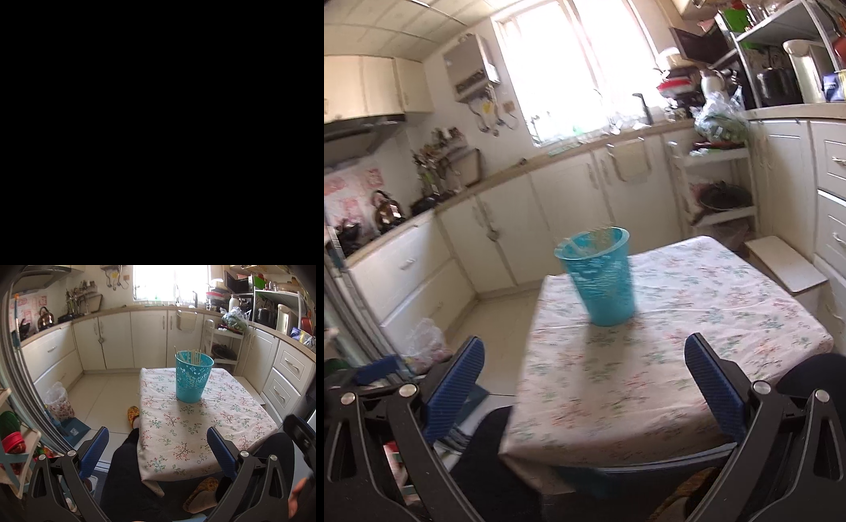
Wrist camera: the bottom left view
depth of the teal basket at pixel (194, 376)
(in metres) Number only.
0.359
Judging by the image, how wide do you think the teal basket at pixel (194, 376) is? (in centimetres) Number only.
11.4
